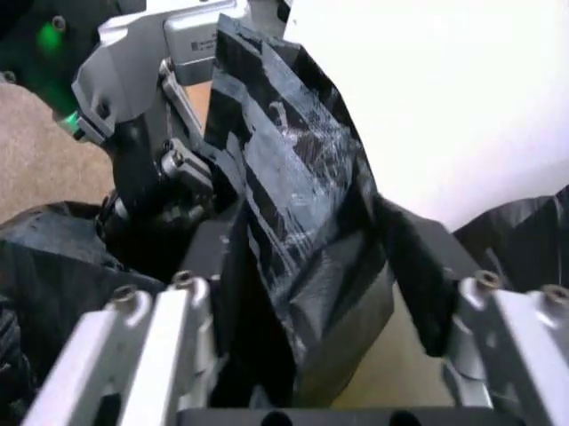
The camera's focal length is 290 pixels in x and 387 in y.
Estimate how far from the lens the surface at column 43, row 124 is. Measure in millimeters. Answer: 558 mm.
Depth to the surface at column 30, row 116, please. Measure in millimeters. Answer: The depth is 557 mm.
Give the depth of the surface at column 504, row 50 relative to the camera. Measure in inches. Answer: Looks like 13.5 in.
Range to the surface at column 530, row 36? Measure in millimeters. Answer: Roughly 322 mm.
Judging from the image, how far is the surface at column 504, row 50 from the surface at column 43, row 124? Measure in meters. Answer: Estimated: 0.767 m.
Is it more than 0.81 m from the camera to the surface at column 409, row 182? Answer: no
